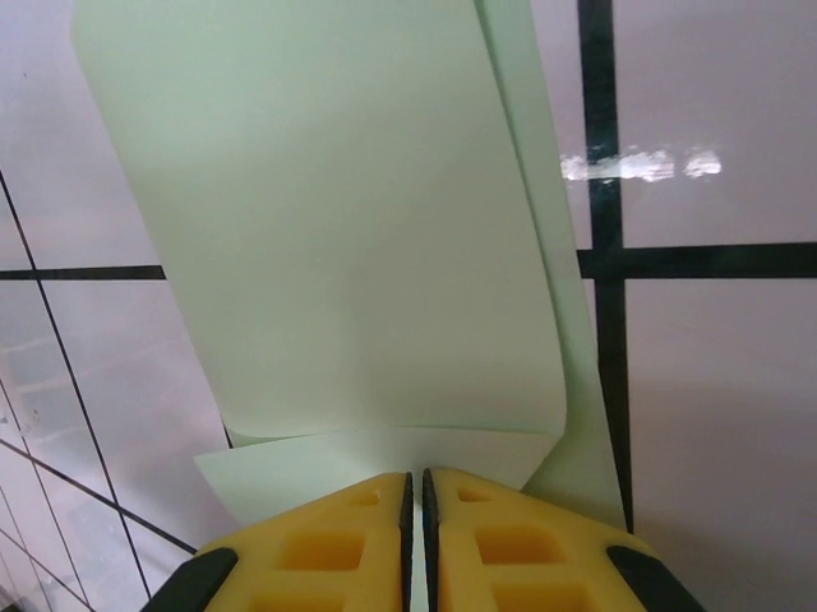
**Question:** For the fingertips to meet the paper at 315,149, what sideways, vertical and forward/back shift is required? (Unit: inches) Just the number. Count right and down and forward as positive.
**Answer:** [-0.7, -2.3, 0.9]

